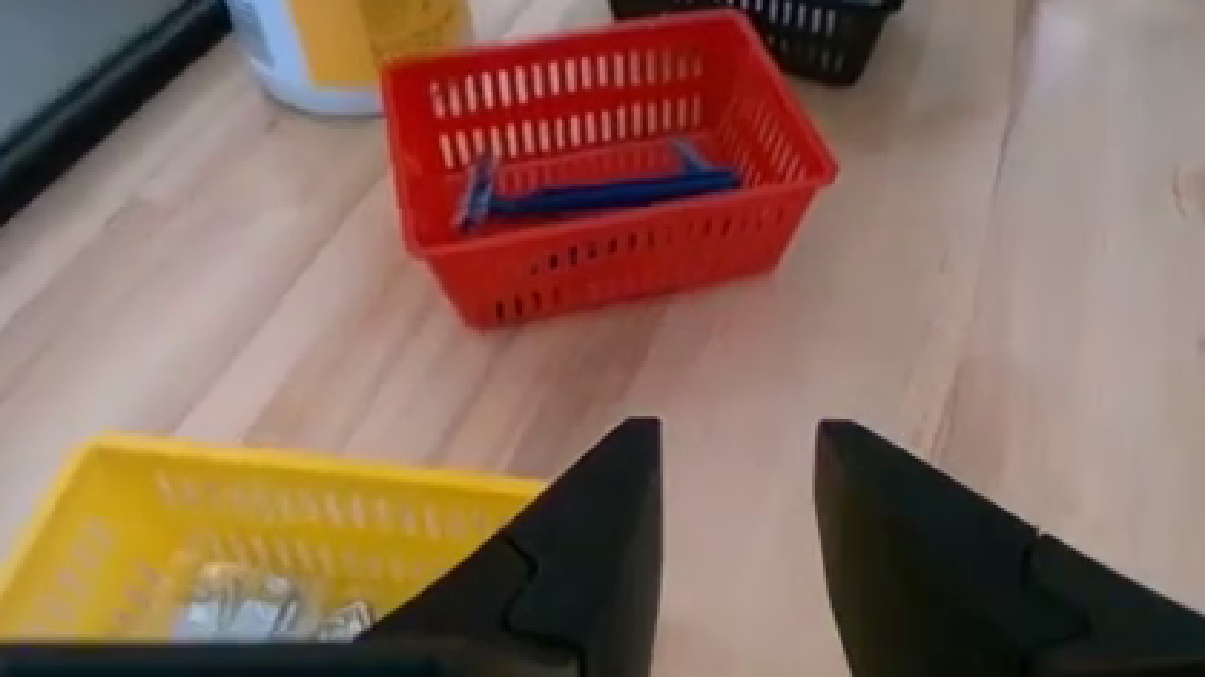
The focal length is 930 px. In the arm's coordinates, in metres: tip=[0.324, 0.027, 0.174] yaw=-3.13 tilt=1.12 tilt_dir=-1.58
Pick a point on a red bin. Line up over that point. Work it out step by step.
Red bin: at (592, 276)
Going straight down, the gripper lands: below the picture
Error right in the picture: about -0.031 m
Error up in the picture: about 0.183 m
Picture right, in the arm's axes = (cos(yaw), sin(yaw)) = (cos(-3.13), sin(-3.13)) = (-1.000, -0.012)
Picture up, in the arm's axes = (-sin(yaw), cos(yaw)) = (0.012, -1.000)
Move = error right * picture right + error up * picture up = -0.031 * (-1.000, -0.012) + 0.183 * (0.012, -1.000) = (0.033, -0.183) m
Target = tip + move = (0.324, 0.027) + (0.033, -0.183) = (0.357, -0.156) m
Distance to move = sqrt(0.033^2 + (-0.183)^2) = 0.186 m
Lined up already (within 0.02 m)? 0.186 >= 0.02, so no
